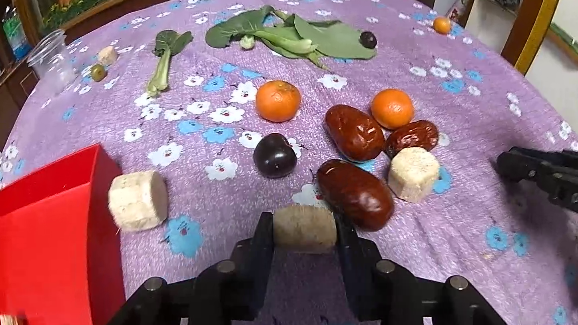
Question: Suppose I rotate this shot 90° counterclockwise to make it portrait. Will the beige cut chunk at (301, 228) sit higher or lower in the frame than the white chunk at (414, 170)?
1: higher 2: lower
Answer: 2

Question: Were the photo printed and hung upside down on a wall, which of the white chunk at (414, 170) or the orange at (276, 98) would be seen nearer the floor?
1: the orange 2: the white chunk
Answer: 1

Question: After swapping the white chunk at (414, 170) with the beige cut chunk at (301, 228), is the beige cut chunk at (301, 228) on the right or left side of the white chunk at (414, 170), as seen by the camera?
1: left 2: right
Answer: 2

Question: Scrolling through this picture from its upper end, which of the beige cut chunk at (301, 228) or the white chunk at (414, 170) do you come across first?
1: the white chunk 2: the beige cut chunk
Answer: 1

